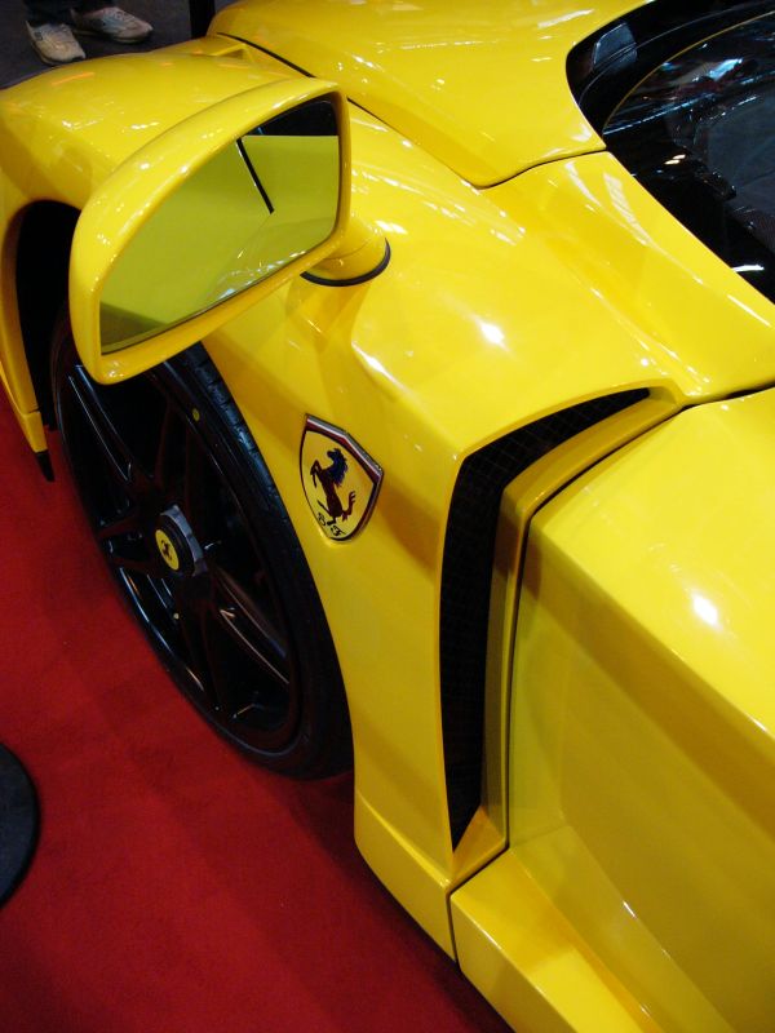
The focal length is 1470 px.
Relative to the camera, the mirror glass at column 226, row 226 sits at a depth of 106 cm.
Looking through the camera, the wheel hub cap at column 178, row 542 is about 145 cm away.
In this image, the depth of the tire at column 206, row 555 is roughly 144 cm.
